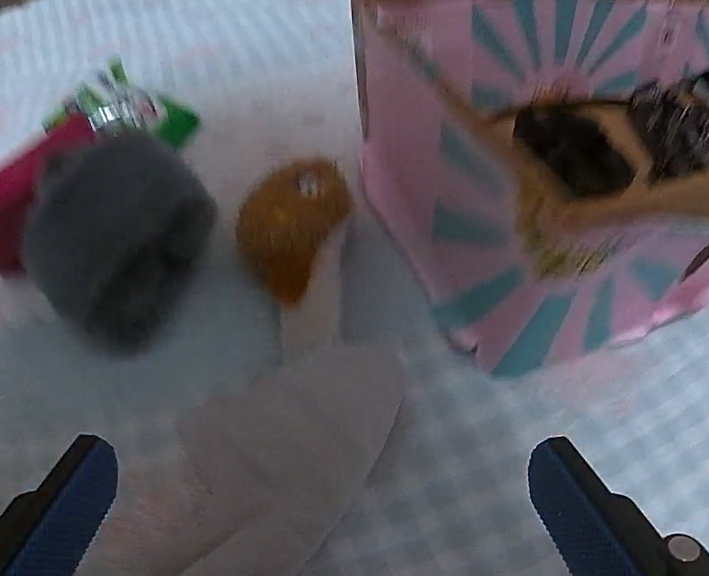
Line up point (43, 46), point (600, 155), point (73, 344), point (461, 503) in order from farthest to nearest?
point (43, 46) > point (600, 155) > point (73, 344) > point (461, 503)

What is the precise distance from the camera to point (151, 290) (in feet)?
0.636

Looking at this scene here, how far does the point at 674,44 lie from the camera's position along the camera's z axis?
0.271 m

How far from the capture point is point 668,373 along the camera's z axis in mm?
193

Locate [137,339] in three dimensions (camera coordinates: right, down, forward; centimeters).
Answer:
(-10.0, 2.4, 21.0)

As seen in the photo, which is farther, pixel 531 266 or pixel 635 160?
pixel 635 160

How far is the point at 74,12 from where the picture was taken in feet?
1.348

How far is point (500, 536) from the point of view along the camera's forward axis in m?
0.163

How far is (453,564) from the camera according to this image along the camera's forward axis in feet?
0.520

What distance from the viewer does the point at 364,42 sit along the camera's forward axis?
0.686 feet

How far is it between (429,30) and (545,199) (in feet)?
0.456

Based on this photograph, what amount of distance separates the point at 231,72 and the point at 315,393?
0.859ft

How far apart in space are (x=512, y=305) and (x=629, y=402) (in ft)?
0.270

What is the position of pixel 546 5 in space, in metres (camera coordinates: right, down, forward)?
(0.110, -0.158, 0.228)

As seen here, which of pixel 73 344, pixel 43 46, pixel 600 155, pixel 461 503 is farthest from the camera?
pixel 43 46

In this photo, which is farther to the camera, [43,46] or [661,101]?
[43,46]

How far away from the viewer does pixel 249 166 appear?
0.913 ft

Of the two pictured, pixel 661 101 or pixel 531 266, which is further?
pixel 661 101

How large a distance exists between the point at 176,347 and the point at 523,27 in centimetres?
24.7

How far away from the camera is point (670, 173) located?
259mm

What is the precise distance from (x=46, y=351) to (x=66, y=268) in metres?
0.071

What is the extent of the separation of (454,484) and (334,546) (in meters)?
0.051

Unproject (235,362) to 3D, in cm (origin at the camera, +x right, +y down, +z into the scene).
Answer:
(-5.2, 3.3, 21.0)
